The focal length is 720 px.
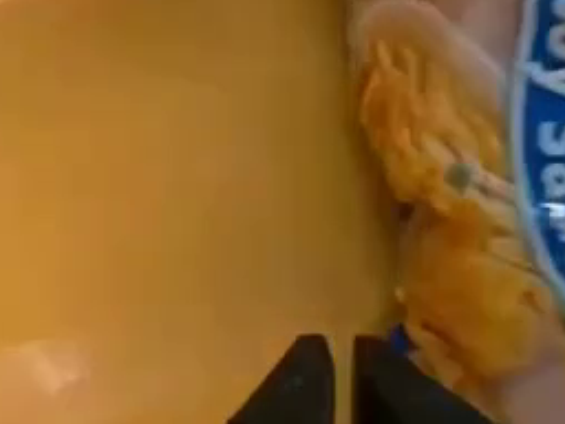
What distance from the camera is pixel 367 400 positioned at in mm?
86

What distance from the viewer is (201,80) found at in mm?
155

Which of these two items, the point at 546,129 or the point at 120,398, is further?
the point at 120,398

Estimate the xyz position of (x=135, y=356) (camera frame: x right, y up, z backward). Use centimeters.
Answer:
(-3.2, -3.2, -15.6)

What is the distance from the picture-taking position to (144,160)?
152mm

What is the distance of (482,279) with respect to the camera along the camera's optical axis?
134 millimetres

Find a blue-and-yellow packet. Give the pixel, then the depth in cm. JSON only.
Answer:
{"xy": [411, 319], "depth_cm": 15.7}

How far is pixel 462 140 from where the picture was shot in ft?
0.42

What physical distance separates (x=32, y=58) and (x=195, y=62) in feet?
0.11

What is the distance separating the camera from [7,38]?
0.14 metres

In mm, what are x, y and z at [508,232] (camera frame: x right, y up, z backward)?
(40, -4, -127)

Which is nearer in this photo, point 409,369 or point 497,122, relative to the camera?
point 409,369

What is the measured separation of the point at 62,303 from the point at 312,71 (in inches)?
2.94

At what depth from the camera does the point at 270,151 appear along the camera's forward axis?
0.16 metres

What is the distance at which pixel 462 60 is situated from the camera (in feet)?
0.41

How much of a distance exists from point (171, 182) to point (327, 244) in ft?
0.13

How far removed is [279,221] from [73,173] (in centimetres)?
4.7

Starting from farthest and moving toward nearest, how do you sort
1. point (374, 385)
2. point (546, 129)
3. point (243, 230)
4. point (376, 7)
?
1. point (243, 230)
2. point (376, 7)
3. point (546, 129)
4. point (374, 385)
